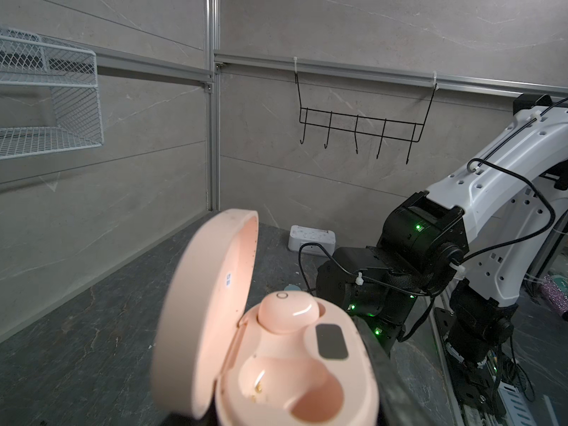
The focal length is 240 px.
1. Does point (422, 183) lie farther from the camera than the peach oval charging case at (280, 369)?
yes
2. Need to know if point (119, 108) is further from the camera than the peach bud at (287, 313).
yes
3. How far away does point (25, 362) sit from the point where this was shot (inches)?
15.4
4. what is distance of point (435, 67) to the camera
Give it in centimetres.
57.3
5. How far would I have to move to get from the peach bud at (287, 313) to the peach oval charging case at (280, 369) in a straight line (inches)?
0.6
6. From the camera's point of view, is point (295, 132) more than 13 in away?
yes
